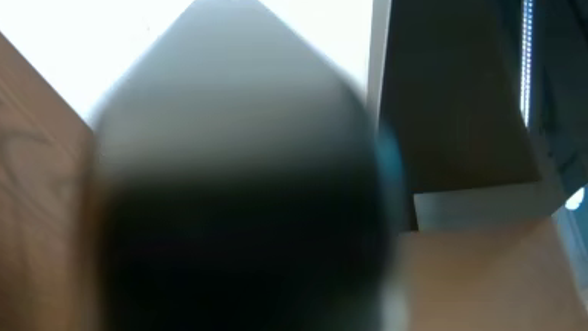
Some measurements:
depth at the spot at [520, 125] (m): 1.252
the spot at [2, 209] depth from viewpoint (m): 0.425
the spot at [436, 171] z-depth (m): 1.199
the spot at [541, 282] or the spot at [3, 176] farther away: spot at [541, 282]
the spot at [426, 156] distance from lens (m): 1.216
the spot at [436, 171]–the spot at [2, 209] distance (m): 0.973
the spot at [422, 125] z distance from camera (m): 1.259
